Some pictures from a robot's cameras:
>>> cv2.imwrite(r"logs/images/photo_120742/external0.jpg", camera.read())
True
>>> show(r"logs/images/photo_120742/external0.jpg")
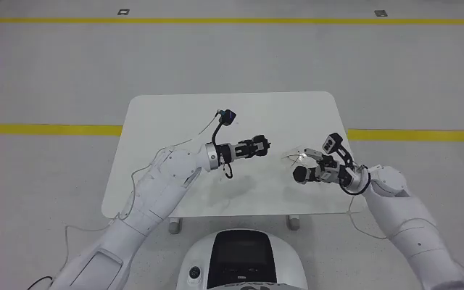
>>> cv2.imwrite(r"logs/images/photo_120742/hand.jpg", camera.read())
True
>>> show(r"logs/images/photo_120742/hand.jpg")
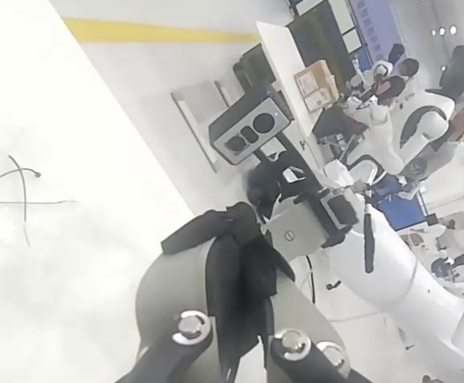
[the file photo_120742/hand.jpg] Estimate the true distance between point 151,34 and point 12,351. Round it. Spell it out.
seven feet
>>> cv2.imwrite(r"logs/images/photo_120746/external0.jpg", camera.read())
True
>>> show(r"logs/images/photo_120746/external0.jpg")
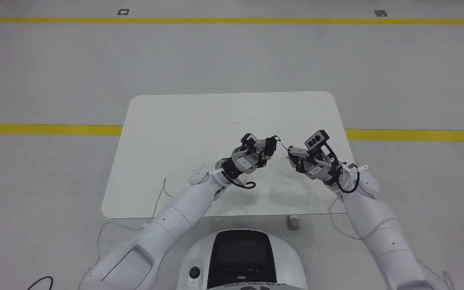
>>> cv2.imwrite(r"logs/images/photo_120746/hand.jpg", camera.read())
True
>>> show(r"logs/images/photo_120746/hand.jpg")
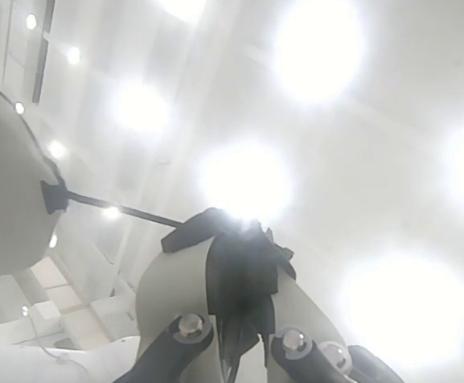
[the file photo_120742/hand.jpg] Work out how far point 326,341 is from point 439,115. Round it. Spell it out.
seven feet
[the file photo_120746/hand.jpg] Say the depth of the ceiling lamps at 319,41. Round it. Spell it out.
fourteen feet
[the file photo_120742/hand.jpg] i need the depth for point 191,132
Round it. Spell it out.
seven feet
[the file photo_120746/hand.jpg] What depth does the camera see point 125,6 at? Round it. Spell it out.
seventeen feet
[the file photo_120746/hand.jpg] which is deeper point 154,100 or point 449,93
point 154,100
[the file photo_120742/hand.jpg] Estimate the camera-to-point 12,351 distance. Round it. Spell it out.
one foot
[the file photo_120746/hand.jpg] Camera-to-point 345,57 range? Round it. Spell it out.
thirteen feet
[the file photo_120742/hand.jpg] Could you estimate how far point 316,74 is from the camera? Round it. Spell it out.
seven feet
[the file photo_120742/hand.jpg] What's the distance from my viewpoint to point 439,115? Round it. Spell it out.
six feet
